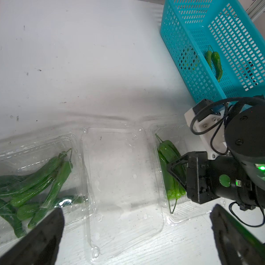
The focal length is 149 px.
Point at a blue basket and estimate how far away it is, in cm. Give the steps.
Location: (182, 68)
Opposite edges: (179, 72), (256, 28)
Apparent size = sqrt((256 - 179)^2 + (72 - 28)^2) = 89 px
Real size ≈ 25.1 cm
Depth = focal length * real size / apparent size = 149 * 25.1 / 89 = 42.0 cm
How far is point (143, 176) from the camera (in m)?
0.32
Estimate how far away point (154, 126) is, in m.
0.36
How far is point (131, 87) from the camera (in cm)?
37.4
